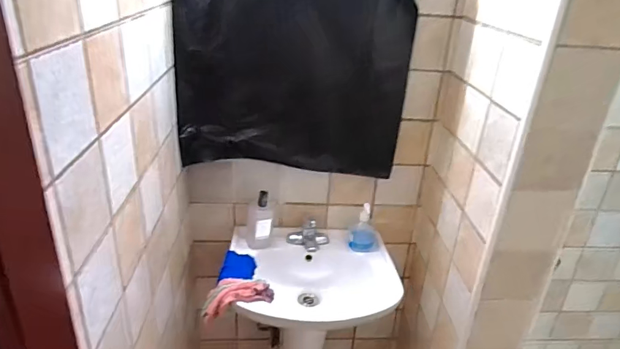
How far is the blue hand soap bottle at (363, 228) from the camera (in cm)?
140.6
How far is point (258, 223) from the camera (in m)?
1.338
